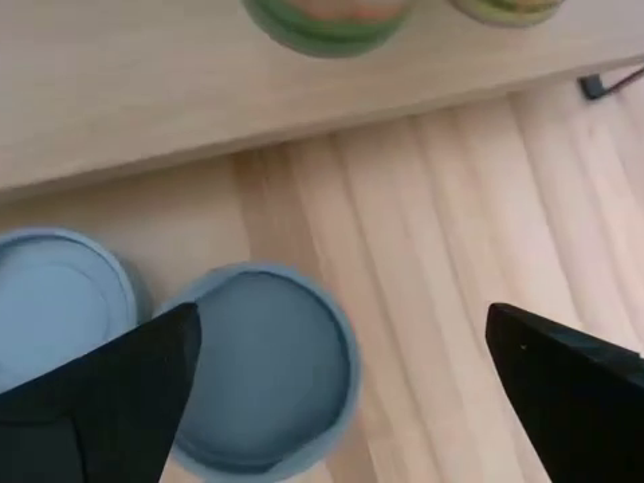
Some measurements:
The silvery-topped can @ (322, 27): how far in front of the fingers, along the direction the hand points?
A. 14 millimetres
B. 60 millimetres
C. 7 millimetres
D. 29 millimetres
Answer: B
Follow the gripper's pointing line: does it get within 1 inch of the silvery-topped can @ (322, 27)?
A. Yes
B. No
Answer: B
